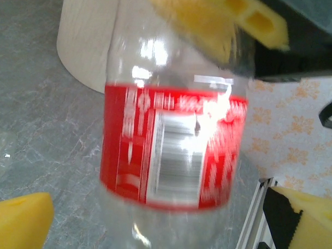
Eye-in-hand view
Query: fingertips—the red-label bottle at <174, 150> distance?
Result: The straight-line distance between the gripper tips and the red-label bottle at <174, 150> is 0.026 meters.
